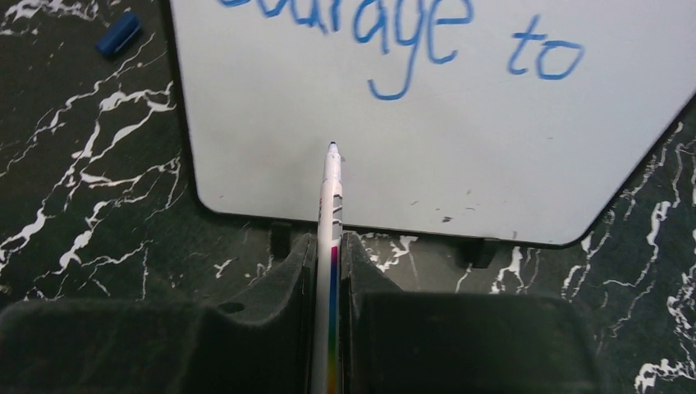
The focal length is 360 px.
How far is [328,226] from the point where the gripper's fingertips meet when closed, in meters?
0.010

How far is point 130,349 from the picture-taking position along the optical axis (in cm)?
3.1

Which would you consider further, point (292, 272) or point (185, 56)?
point (185, 56)

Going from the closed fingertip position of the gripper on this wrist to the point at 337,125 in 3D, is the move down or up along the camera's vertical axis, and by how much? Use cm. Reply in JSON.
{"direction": "up", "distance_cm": 6.3}

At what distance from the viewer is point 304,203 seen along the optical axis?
0.250m

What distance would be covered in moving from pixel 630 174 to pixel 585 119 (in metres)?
0.061

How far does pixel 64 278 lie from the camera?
0.249 metres

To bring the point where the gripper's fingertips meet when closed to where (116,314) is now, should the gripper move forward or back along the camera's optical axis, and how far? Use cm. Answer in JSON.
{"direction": "back", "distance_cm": 11.6}

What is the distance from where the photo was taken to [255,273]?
0.271m

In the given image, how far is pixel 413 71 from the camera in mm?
193

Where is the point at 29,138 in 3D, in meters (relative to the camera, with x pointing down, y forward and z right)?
(-0.047, 0.266, -0.241)

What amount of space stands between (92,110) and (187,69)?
0.144 meters

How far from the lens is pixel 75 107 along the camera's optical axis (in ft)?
0.905

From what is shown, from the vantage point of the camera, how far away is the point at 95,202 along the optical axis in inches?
10.38

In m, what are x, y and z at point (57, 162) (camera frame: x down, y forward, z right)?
(-0.029, 0.265, -0.220)

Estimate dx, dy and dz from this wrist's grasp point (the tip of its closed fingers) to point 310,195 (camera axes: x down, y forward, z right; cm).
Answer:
(-2.1, 9.7, -1.8)

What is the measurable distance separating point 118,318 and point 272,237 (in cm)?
23.3

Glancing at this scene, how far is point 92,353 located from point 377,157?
20.5cm

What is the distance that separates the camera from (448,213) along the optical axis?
0.258 meters

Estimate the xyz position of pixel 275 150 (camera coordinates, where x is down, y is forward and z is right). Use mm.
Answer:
(-32, 223, -46)

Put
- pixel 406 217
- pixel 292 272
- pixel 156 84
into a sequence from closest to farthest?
pixel 292 272
pixel 406 217
pixel 156 84

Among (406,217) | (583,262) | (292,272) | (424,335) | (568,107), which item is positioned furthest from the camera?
(583,262)

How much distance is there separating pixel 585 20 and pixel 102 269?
337mm

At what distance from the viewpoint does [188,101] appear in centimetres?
20.2

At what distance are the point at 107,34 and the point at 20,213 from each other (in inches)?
5.98

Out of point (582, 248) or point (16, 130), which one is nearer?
point (16, 130)

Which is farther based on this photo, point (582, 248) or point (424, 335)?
point (582, 248)
